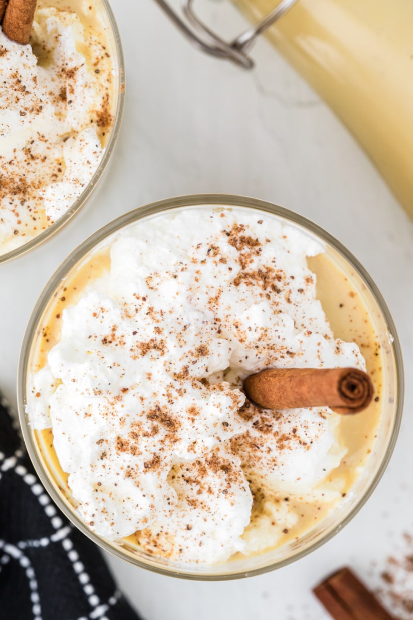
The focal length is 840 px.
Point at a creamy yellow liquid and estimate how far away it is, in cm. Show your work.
Location: (350, 427)
Endpoints: (33, 350), (377, 419)
Size in pixels = sqrt((377 - 33)^2 + (419 - 350)^2) = 351 px
Real size ≈ 7.9 cm
Distance from the camera = focal length * real size / size in pixels = 840 * 7.9 / 351 = 18.9 cm
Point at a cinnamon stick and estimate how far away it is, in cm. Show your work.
Location: (310, 388)
Endpoints: (243, 385), (372, 390)
Size in pixels = sqrt((372 - 243)^2 + (390 - 385)^2) = 129 px
Real size ≈ 2.4 cm
Distance from the camera = focal length * real size / size in pixels = 840 * 2.4 / 129 = 15.6 cm
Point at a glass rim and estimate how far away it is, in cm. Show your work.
Location: (112, 230)
Endpoints: (165, 199), (245, 574)
Size in pixels = sqrt((245 - 165)^2 + (574 - 199)^2) = 383 px
Real size ≈ 8.7 cm
Distance from the camera = focal length * real size / size in pixels = 840 * 8.7 / 383 = 19.1 cm
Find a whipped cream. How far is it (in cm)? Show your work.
Location: (190, 384)
Endpoints: (155, 552), (227, 210)
Size in pixels = sqrt((227 - 155)^2 + (552 - 210)^2) = 349 px
Real size ≈ 7.4 cm
Distance from the camera = focal length * real size / size in pixels = 840 * 7.4 / 349 = 17.8 cm
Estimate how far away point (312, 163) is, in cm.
22.3
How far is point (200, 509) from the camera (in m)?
0.182
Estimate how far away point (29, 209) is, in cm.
19.1
